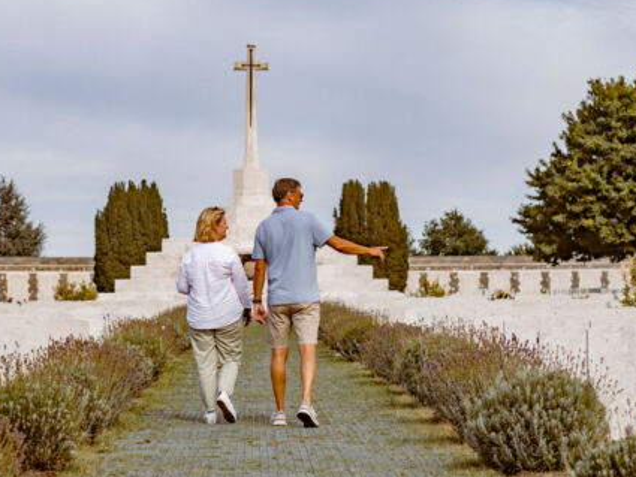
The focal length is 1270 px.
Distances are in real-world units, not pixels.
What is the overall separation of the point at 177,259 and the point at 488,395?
3688 cm

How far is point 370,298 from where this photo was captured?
36.5 m

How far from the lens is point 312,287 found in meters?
12.0

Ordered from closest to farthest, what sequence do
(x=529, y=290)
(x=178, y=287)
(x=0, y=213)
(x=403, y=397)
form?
(x=178, y=287) → (x=403, y=397) → (x=529, y=290) → (x=0, y=213)

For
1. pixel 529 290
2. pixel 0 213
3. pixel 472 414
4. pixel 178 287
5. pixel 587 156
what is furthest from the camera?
pixel 0 213

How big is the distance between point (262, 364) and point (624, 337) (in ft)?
35.3

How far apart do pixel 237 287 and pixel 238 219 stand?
33203mm

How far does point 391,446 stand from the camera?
444 inches

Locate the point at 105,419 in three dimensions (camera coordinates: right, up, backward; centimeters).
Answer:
(-195, -166, -1162)

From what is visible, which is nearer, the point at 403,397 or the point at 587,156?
the point at 403,397

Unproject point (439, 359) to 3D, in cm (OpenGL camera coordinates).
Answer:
(129, -129, -1359)

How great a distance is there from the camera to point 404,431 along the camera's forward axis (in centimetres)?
1231

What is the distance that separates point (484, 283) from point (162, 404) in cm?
4402

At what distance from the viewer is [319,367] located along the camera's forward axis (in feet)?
68.0

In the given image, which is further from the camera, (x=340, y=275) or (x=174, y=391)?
(x=340, y=275)

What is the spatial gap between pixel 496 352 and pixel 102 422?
3910 millimetres

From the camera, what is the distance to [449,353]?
1337cm

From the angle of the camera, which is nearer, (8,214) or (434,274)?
(434,274)

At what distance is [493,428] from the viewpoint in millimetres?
9948

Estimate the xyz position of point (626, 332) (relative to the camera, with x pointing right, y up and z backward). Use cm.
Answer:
(268, -82, -1111)

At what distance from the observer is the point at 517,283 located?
5831 cm

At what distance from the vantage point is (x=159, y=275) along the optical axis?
46.0 meters

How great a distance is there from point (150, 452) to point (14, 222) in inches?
2630
